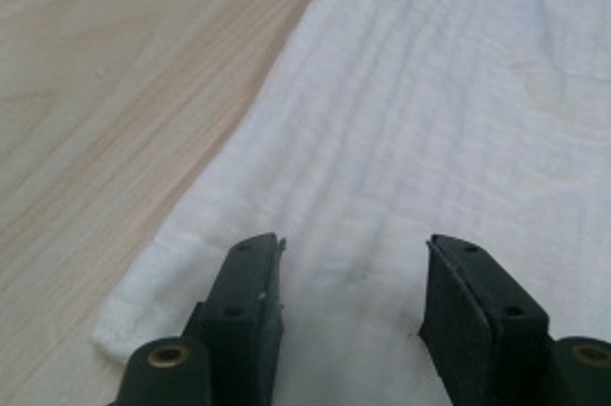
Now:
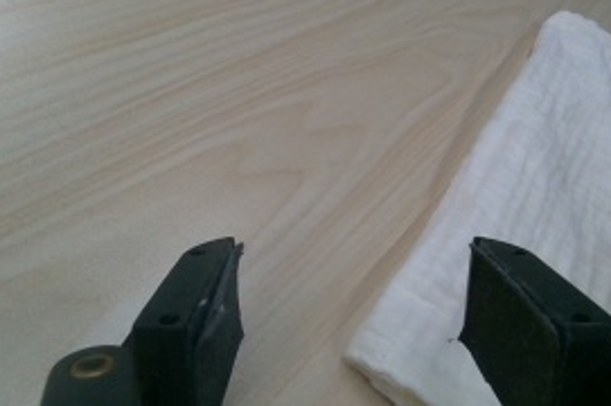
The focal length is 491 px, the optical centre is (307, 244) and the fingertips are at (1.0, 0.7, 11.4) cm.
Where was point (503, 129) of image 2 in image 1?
out of view
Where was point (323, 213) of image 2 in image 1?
[86, 140]
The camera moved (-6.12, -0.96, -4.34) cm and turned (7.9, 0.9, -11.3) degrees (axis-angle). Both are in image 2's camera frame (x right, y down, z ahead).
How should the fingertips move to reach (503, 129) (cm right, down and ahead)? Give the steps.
Match in image 1: out of view, so can't triangulate
Depth by eye ~ 22.1 cm
Right of the camera = (x - centre x) * depth / focal length = (503 - 307) * 22.1 / 491 = 8.8 cm
Down from the camera = (y - centre y) * depth / focal length = (129 - 244) * 22.1 / 491 = -5.2 cm
From the fingertips = (right, down, depth) - fingertips = (8.8, -5.2, 22.1) - (1.0, 0.7, 11.4) = (7.8, -5.9, 10.7) cm
If I closed now, would that point be between the fingertips? no
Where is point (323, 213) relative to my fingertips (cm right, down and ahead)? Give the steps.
Match in image 1: (86, 140)
Lens distortion: small
Corrected for the turn = (86, 140) rotated by (-7.9, -0.9, 11.3) degrees = (100, 167)
Shift in x = 100 - 323 = -223 px
Pixels from centre = 100 - 307 = -207 px
Depth = (focal length * move right - pixels from centre * move ahead) / shift = (491 * (-6.12) - (-207) * (-4.34)) / (-223) = (-3004.92 - 898.38) / (-223) = -3903.3 / (-223) = 17.5 cm
Right of the camera = (x - centre x) * depth / focal length = (323 - 307) * 17.5 / 491 = 0.6 cm
Down from the camera = (y - centre y) * depth / focal length = (213 - 244) * 17.5 / 491 = -1.1 cm
From the fingertips = (right, down, depth) - fingertips = (0.6, -1.1, 17.5) - (1.0, 0.7, 11.4) = (-0.4, -1.8, 6.1) cm
If I closed now, would that point be between the fingertips? no
